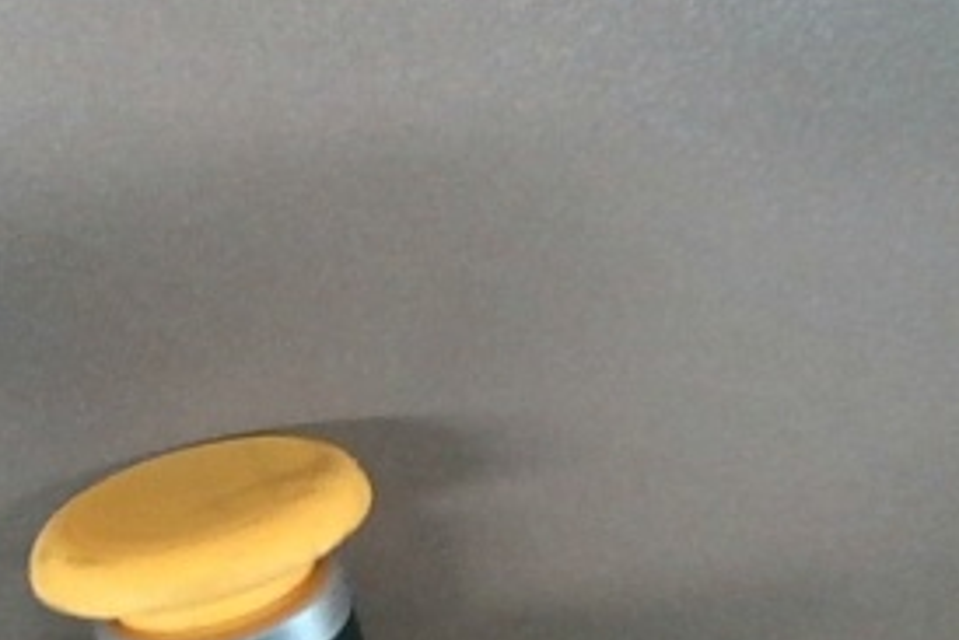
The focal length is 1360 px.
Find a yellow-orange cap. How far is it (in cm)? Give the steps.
Position in the image: (190, 547)
Edges: (32, 587), (368, 503)
Size in pixels = sqrt((368 - 32)^2 + (587 - 503)^2) = 346 px
Actual size ≈ 3.8 cm
Distance from the camera = focal length * actual size / size in pixels = 1360 * 3.8 / 346 = 14.9 cm
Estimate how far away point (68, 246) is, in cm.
16.7
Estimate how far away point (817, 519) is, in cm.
16.4
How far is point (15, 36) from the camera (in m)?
0.162
